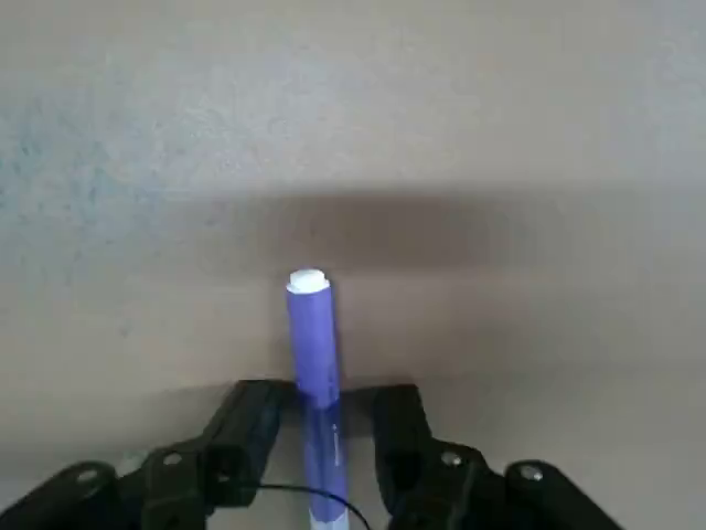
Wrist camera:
- depth reading for the purple marker seen at (312,341): 15.1 cm.
- depth reading for the spot at (281,489): 17.3 cm.
- depth reading for the spot at (72,166): 14.8 cm.
- depth reading for the spot at (360,396): 16.5 cm.
